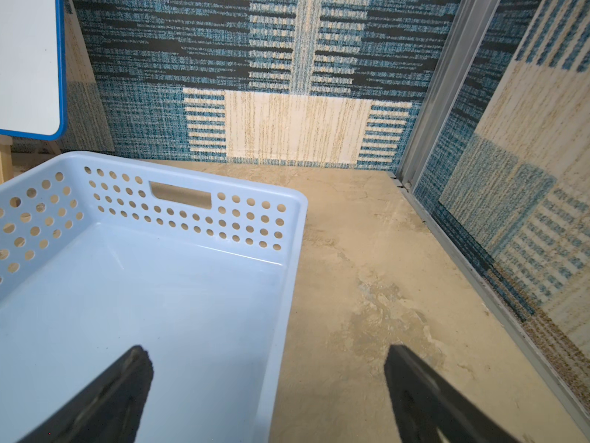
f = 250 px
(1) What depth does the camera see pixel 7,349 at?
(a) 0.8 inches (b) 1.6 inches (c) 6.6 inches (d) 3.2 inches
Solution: c
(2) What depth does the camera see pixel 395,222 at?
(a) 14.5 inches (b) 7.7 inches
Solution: a
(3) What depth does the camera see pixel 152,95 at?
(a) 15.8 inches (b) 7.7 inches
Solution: a
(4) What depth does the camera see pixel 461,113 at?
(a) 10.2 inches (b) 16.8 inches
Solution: b
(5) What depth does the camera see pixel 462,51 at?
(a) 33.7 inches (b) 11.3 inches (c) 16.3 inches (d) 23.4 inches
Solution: c
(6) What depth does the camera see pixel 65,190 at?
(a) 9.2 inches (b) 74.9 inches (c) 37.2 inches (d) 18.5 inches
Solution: a
